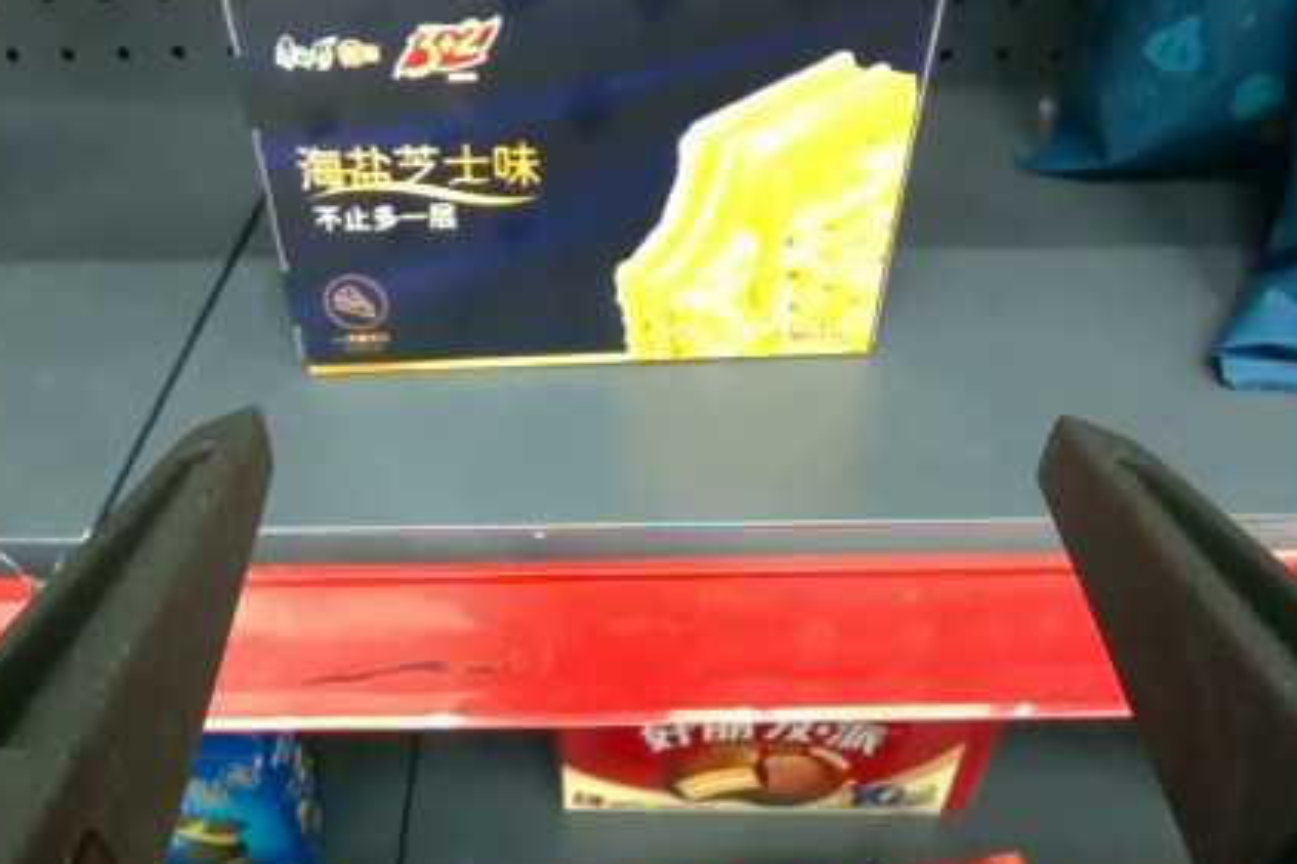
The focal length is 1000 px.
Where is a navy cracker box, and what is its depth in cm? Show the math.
Pixel: (582, 152)
Endpoints: (259, 157), (916, 134)
Size in pixels = sqrt((916 - 259)^2 + (157 - 134)^2) = 657 px
Real size ≈ 18.6 cm
Depth = focal length * real size / size in pixels = 1000 * 18.6 / 657 = 28.3 cm
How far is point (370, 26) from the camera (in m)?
0.25
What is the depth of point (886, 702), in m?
0.27
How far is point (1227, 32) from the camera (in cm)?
34.9
